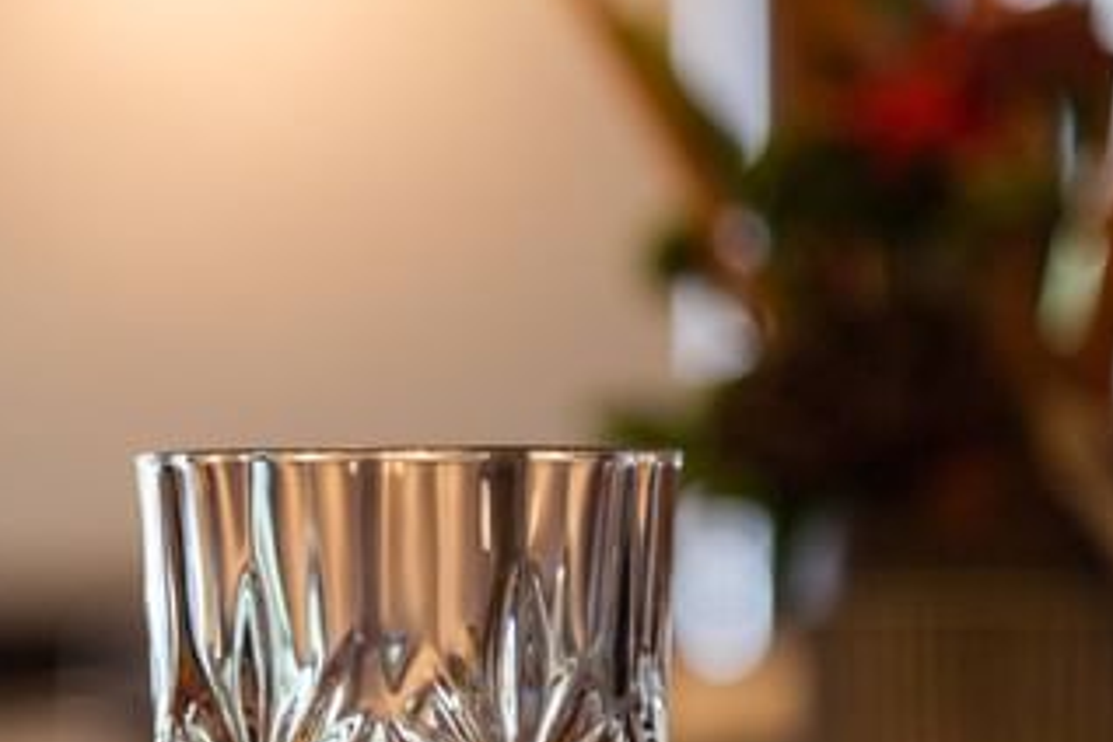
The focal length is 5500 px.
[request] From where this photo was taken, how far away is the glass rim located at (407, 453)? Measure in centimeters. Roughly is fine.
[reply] Roughly 87 cm.
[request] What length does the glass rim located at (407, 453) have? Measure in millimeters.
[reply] Roughly 88 mm.
